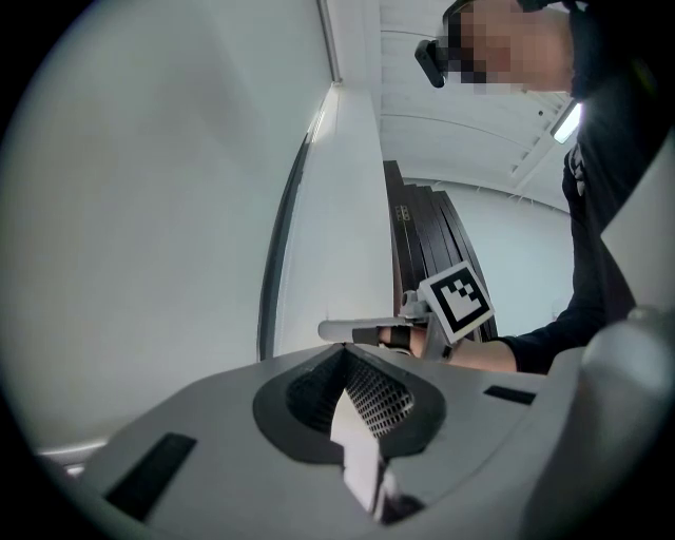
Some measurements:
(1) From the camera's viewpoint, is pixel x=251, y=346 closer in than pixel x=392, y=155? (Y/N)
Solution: Y
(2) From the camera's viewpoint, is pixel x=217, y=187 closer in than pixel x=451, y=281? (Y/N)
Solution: N
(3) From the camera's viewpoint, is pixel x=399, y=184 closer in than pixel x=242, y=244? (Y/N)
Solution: N
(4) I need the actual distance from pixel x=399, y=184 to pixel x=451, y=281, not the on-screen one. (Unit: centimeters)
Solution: 44.4 cm
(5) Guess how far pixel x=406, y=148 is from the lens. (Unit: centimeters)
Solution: 135.2 cm
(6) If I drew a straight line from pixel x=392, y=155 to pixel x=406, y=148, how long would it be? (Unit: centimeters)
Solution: 16.9 cm
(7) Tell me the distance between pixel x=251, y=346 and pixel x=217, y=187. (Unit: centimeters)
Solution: 28.8 cm
